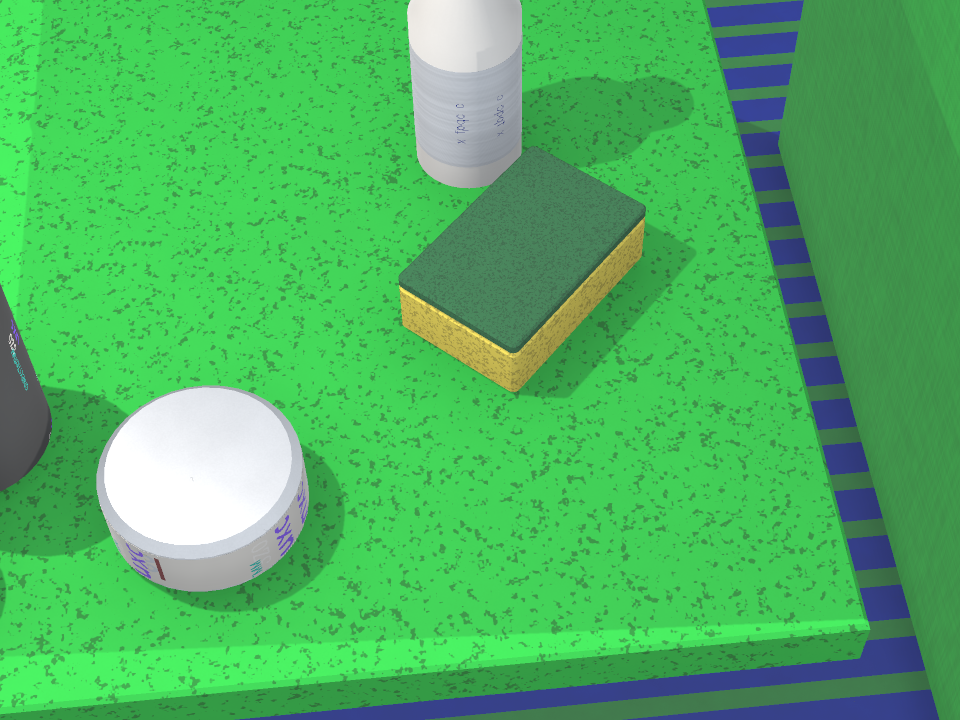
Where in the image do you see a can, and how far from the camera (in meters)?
[203, 488], 0.678 meters

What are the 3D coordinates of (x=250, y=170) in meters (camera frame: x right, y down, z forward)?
(-0.114, -0.094, 0.830)

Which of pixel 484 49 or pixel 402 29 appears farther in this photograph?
pixel 402 29

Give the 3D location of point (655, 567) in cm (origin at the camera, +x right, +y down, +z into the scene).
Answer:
(7.3, 8.6, 69.2)

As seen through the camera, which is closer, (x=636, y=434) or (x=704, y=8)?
(x=636, y=434)

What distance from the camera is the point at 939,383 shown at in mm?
1321

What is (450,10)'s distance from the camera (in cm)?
74.0

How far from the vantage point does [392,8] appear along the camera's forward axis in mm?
898

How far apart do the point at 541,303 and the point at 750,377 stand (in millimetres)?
102

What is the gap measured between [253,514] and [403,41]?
0.318 metres

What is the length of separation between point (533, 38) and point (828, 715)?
0.751 m

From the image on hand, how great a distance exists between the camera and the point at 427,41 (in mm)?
750

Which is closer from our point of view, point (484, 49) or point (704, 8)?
point (484, 49)

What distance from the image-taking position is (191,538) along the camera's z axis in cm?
66.4

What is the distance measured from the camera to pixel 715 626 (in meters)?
0.676

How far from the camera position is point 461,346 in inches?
29.32

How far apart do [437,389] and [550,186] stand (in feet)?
0.359

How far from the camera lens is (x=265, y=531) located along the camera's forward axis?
67.0 cm
